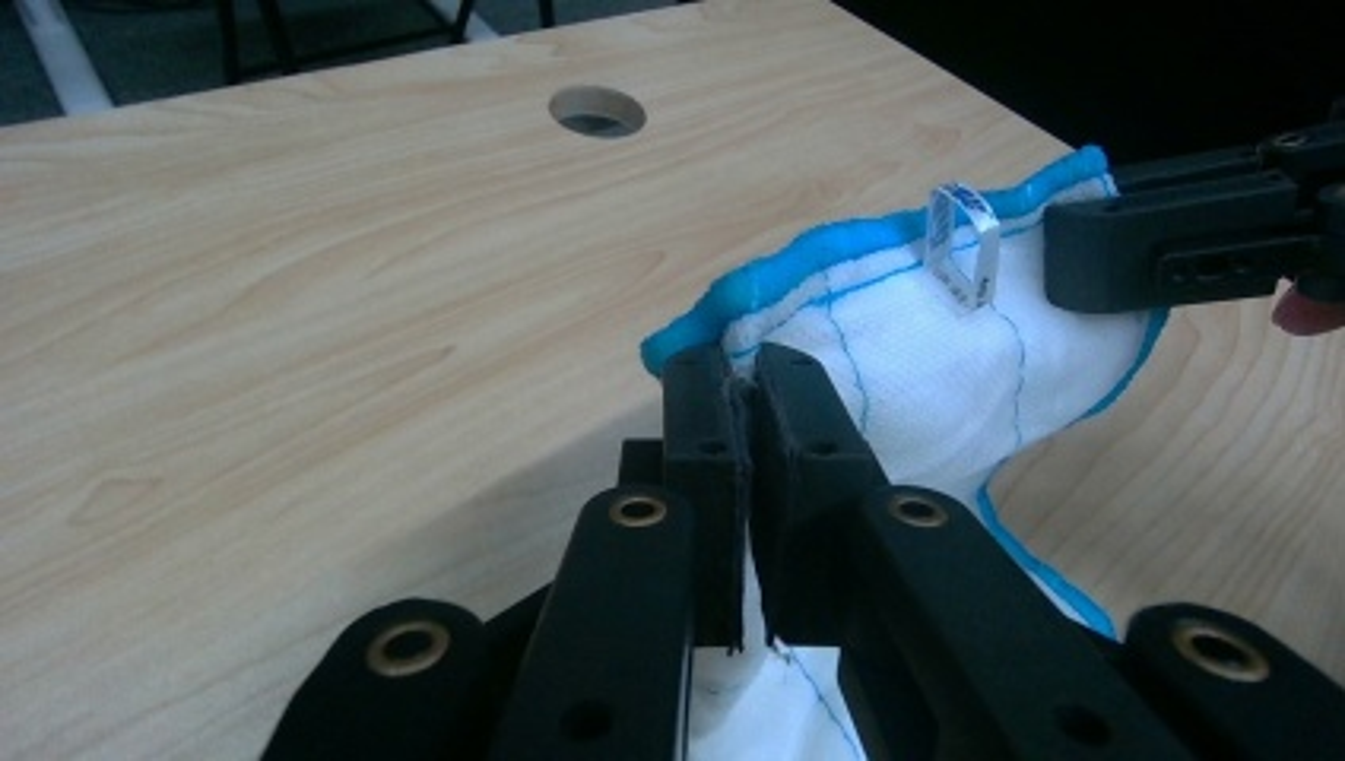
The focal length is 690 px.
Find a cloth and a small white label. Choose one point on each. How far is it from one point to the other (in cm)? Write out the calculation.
Cloth: pixel (965, 382), depth ~ 12.4 cm
Small white label: pixel (956, 198), depth ~ 12.3 cm
Gap across the image ~ 3.3 cm
Depth gap = 12.4 - 12.3 = 0.1 cm
Straight-line distance = sqrt(gap across the image**2 + depth gap**2) = sqrt(3.3**2 + 0.1**2) = 3.3 cm
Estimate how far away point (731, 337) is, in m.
0.10
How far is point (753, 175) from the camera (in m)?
0.34
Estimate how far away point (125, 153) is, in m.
0.28
